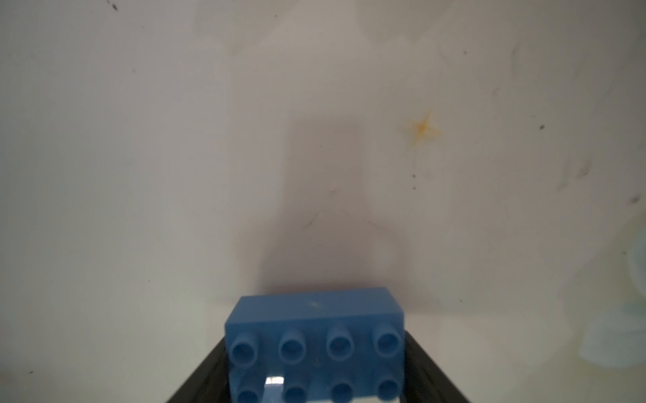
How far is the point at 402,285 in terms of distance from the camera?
11.1 centimetres

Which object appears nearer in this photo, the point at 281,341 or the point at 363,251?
the point at 281,341

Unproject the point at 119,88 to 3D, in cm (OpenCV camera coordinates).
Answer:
(-8.9, -5.2, 10.2)

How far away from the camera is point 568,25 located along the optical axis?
0.315 ft

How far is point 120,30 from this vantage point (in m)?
0.099

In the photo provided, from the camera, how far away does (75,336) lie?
11.7cm

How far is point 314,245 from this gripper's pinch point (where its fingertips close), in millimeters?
38

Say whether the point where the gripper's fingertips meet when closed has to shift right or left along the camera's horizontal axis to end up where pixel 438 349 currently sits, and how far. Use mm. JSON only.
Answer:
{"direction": "right", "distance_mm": 61}

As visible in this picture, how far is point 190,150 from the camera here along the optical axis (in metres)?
0.105

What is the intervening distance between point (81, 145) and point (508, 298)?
0.215 metres

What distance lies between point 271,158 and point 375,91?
0.055 metres

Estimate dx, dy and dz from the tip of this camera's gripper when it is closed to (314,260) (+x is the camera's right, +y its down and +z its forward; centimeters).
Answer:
(-0.2, -2.8, 1.5)

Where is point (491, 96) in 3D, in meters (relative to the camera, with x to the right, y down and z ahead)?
(0.077, -0.047, 0.100)

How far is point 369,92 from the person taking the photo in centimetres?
10.1

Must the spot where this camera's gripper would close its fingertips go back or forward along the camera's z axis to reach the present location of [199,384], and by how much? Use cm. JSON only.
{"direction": "back", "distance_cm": 2.9}

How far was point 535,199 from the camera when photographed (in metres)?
0.104

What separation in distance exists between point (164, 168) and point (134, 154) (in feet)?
0.050

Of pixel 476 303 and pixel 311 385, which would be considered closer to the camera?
pixel 311 385

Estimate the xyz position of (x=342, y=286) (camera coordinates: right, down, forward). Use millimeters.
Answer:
(12, 35, 112)

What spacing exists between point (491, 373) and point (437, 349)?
31 mm

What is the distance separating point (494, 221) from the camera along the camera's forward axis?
10.6 cm

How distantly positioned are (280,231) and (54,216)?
110mm

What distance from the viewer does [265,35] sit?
0.099 m

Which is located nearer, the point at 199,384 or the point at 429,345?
the point at 199,384

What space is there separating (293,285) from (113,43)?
0.429 feet
